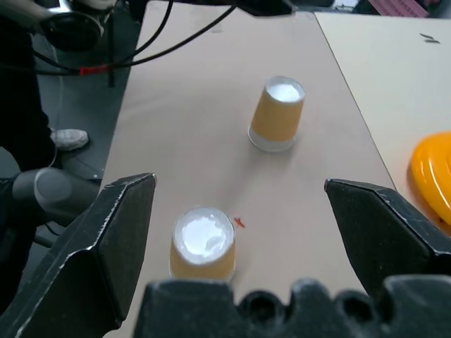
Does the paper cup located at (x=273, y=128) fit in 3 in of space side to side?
Yep
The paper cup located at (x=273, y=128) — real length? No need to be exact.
10 cm
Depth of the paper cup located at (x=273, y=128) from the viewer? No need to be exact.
37 cm
